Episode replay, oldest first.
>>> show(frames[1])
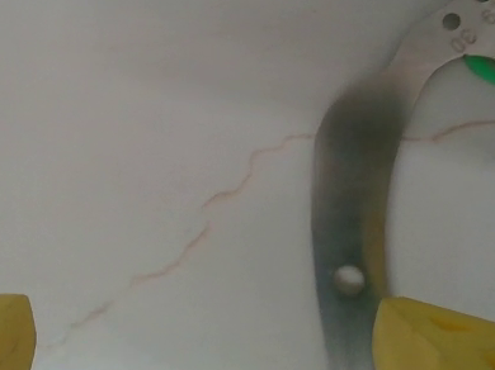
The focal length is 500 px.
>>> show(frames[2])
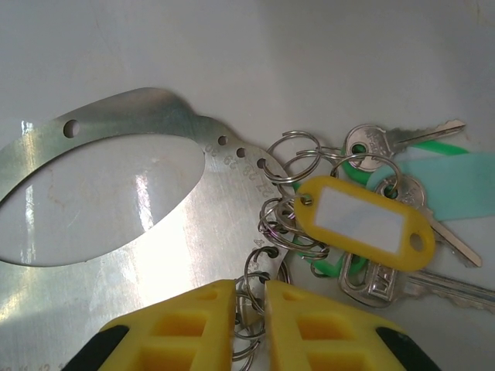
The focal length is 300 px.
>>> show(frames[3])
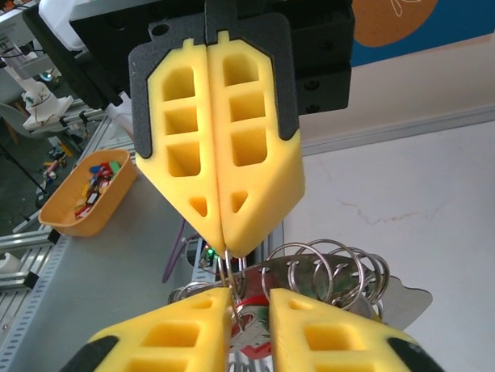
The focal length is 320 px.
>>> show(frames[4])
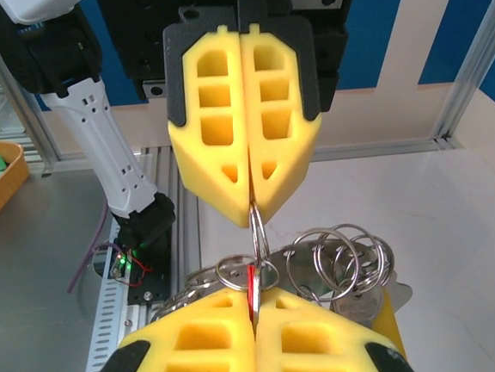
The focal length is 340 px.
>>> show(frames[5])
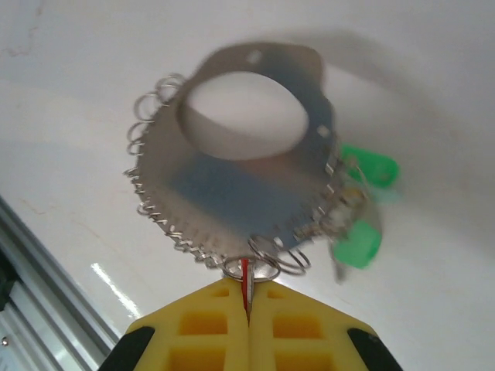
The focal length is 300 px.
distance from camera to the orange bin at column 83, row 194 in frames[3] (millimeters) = 819
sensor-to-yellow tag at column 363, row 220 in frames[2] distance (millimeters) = 97
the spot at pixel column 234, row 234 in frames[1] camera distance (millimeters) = 151
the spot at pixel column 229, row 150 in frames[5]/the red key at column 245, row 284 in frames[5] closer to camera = red key at column 245, row 284 in frames[5]
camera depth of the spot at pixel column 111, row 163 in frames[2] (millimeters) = 137
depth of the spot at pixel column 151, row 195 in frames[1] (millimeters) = 155
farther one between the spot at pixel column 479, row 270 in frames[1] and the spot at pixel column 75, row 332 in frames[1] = spot at pixel column 75, row 332 in frames[1]
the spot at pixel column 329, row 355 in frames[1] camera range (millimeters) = 150
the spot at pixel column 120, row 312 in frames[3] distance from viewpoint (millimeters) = 571
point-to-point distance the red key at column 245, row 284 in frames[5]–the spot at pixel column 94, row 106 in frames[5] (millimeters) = 244
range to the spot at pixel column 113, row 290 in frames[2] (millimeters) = 126
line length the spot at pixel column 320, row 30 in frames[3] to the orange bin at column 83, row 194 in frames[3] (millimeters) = 837
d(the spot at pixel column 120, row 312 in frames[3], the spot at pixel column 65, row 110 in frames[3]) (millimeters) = 940
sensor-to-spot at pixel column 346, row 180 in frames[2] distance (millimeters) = 114
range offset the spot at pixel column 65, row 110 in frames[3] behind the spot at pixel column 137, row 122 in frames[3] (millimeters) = 1106
